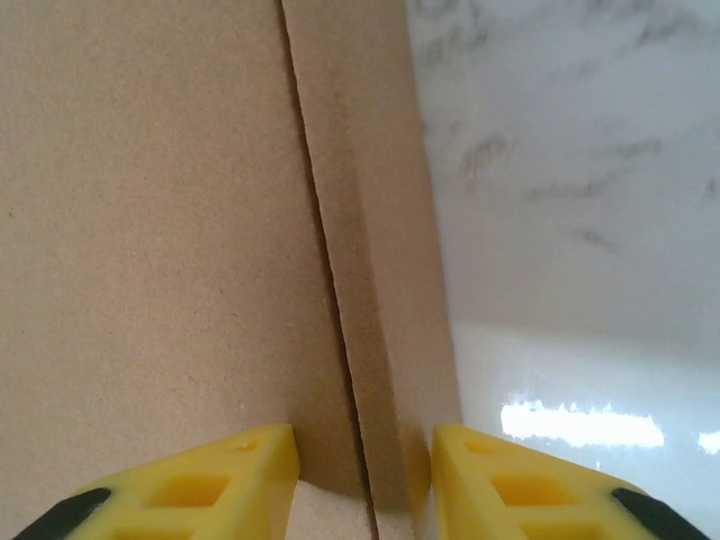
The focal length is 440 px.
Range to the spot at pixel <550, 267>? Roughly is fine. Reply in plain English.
The spot at pixel <550, 267> appears at a camera distance of 11 centimetres.
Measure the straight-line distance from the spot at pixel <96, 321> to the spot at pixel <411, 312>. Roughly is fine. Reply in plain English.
The spot at pixel <411, 312> lies at a distance from the spot at pixel <96, 321> of about 8 centimetres.
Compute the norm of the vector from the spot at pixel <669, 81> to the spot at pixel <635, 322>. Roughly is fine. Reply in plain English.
The 3D distance between the spot at pixel <669, 81> and the spot at pixel <635, 322> comes to 5 centimetres.
